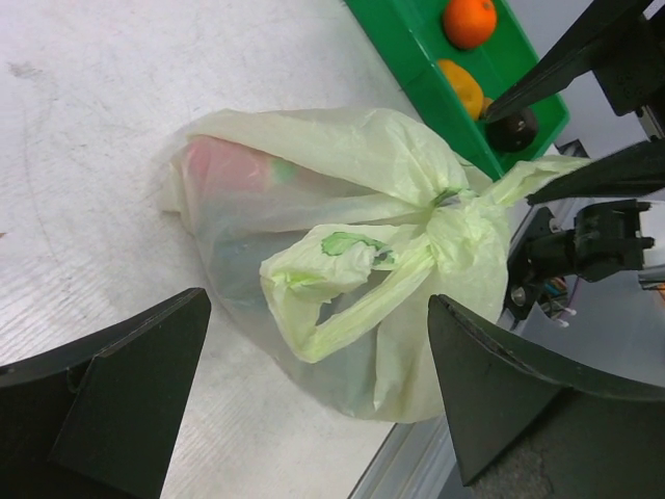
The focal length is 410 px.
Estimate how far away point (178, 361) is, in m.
0.123
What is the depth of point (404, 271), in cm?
20.6
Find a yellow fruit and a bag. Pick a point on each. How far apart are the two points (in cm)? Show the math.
Yellow fruit: pixel (468, 88), depth ≈ 49.3 cm
Bag: pixel (347, 238), depth ≈ 19.7 cm
Offset in the image plane ≈ 25.0 cm
Depth offset = 49.3 − 19.7 = 29.6 cm
Distance = √(offset in the image plane² + depth offset²) = √(25.0² + 29.6²) = 38.7 cm
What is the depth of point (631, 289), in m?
0.752
